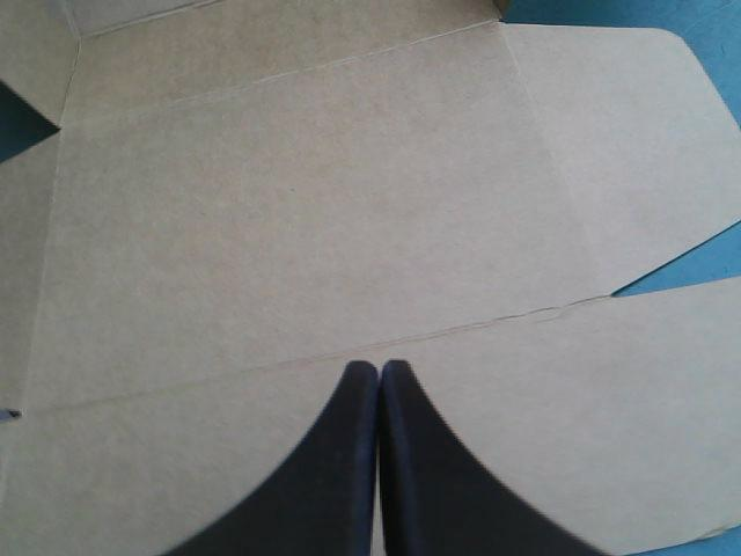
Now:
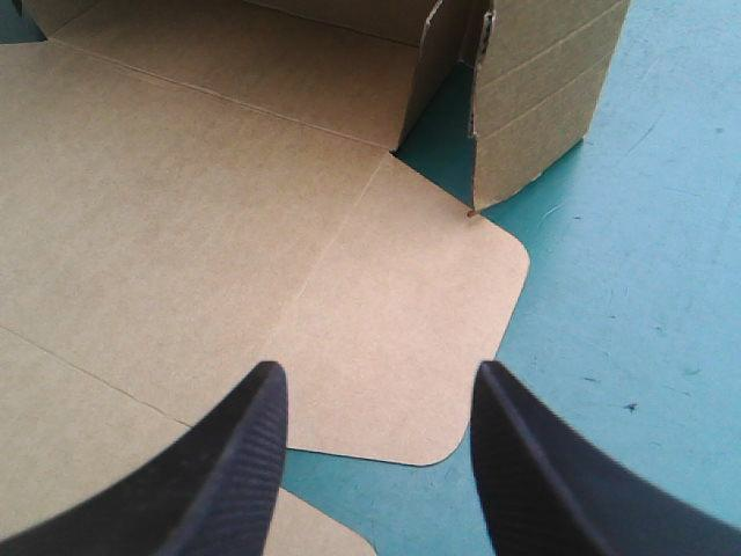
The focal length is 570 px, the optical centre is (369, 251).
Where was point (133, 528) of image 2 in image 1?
on the gripper
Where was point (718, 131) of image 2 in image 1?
out of view
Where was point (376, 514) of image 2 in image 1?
hidden
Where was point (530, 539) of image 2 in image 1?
on the gripper
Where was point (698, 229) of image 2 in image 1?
out of view
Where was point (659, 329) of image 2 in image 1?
out of view
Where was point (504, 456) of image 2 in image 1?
on the gripper
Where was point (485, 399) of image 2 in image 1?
on the gripper
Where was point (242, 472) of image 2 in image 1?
on the gripper
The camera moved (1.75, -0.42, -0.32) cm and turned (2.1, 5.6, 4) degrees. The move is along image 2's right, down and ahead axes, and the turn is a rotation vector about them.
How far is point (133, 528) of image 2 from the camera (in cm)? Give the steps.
In image 1: it moves with the camera, so can't triangulate
Depth by eye ≈ 6.4 cm
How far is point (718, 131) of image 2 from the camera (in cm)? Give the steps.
In image 1: out of view, so can't triangulate
Depth by eye ≈ 33.2 cm
